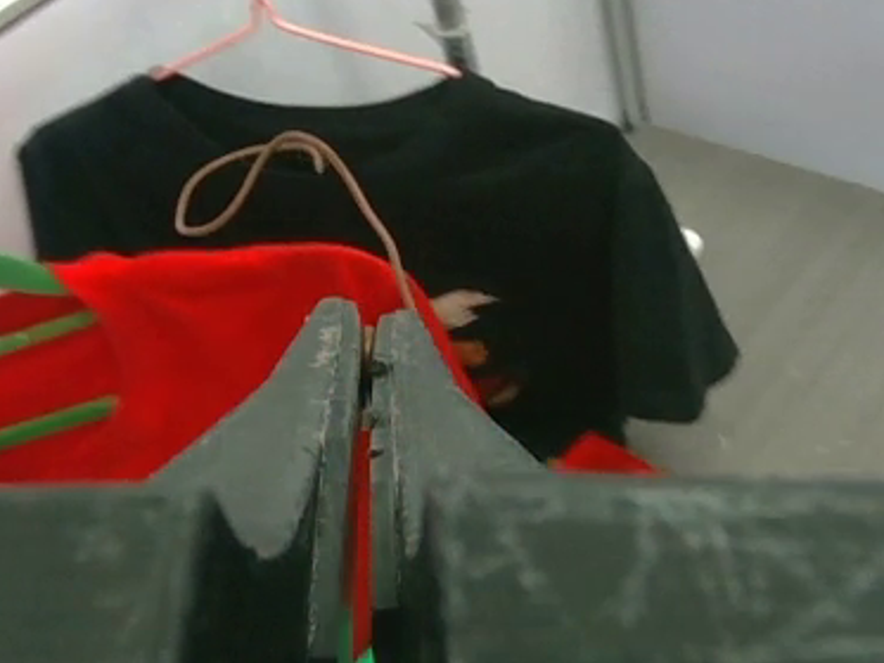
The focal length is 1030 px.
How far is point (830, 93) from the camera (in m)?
0.98
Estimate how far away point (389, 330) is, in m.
0.13
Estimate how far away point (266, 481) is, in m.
0.08
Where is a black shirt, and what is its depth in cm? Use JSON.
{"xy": [505, 181], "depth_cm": 61.2}
